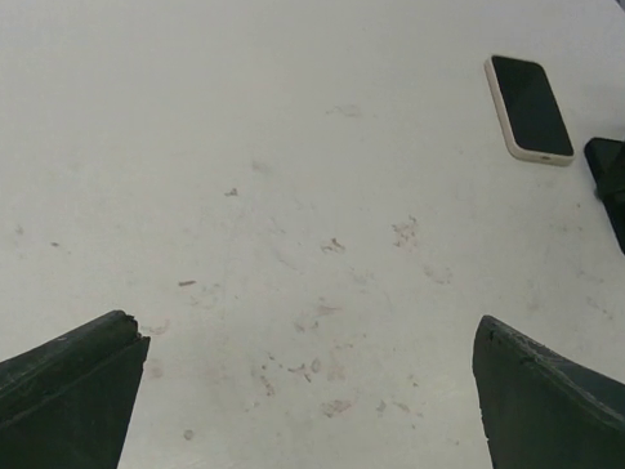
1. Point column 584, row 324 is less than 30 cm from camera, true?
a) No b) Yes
a
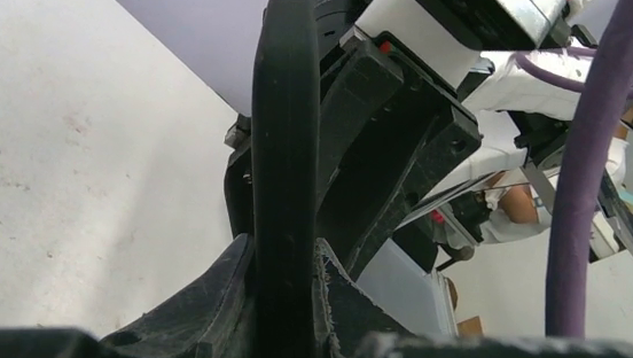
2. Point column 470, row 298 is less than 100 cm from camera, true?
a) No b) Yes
a
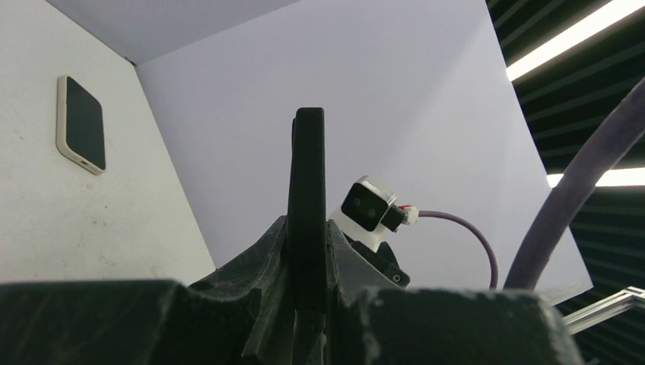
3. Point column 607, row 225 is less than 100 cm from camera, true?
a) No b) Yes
a
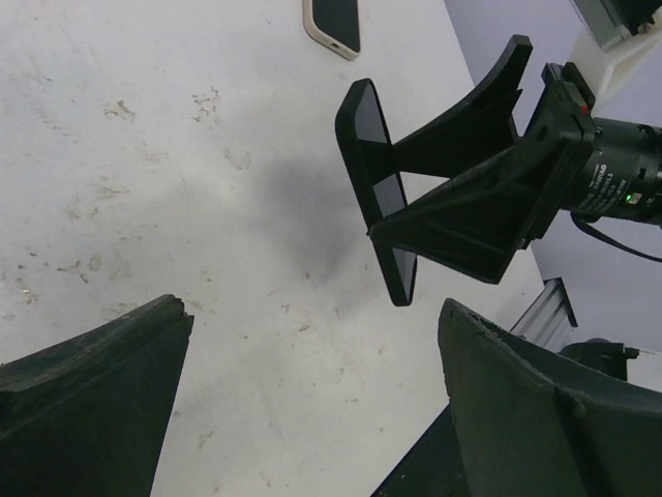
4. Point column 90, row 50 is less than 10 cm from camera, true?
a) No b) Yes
a
